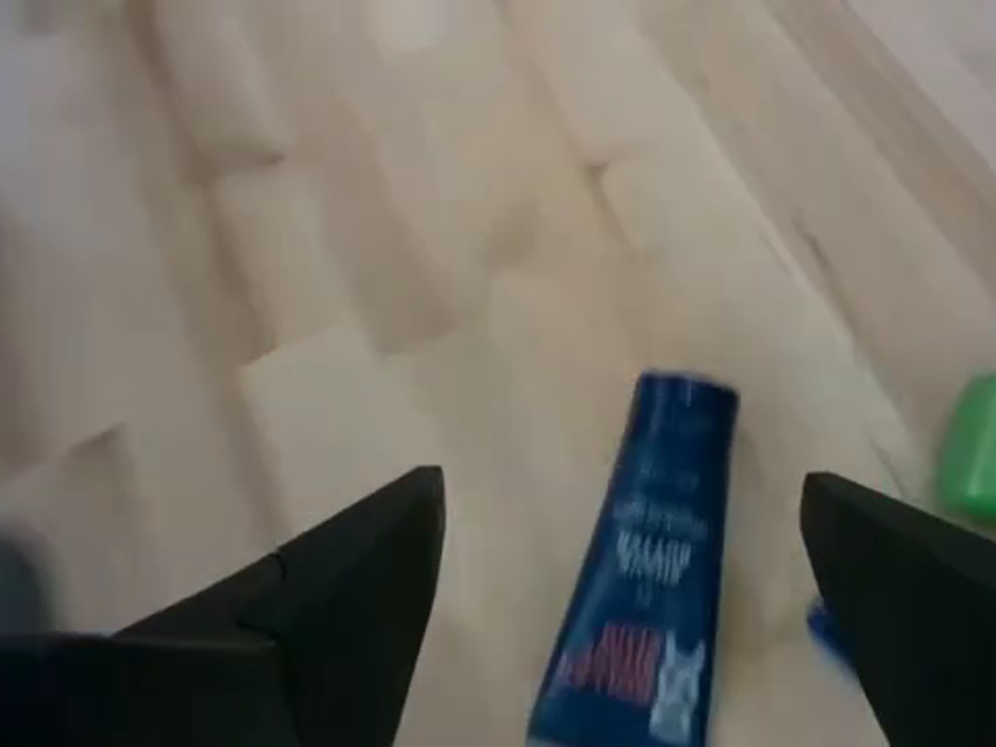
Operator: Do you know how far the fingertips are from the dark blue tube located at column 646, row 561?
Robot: 6.8 cm
